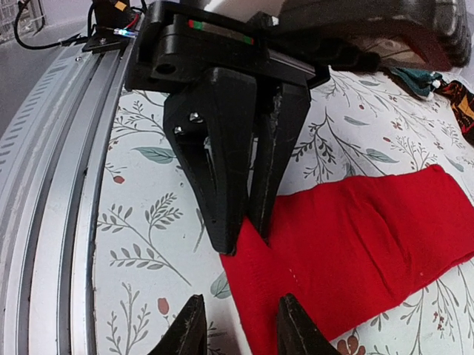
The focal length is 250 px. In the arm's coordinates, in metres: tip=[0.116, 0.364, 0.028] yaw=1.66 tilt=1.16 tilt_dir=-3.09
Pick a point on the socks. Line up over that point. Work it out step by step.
Socks: at (355, 237)
Going straight down, the gripper lands at: (240, 307)
Error right in the picture ≈ 0.066 m
Error up in the picture ≈ 0.036 m
Picture right, in the arm's axes = (cos(yaw), sin(yaw)) = (cos(1.66), sin(1.66)) = (-0.089, 0.996)
Picture up, in the arm's axes = (-sin(yaw), cos(yaw)) = (-0.996, -0.089)
Move = error right × picture right + error up × picture up = 0.066 × (-0.089, 0.996) + 0.036 × (-0.996, -0.089) = (-0.042, 0.063) m
Target = tip + move = (0.116, 0.364) + (-0.042, 0.063) = (0.074, 0.427) m
Distance to move = √((-0.042)² + 0.063²) = 0.076 m
Lined up to begin with (within 0.02 m)? 0.076 ≥ 0.02, so no
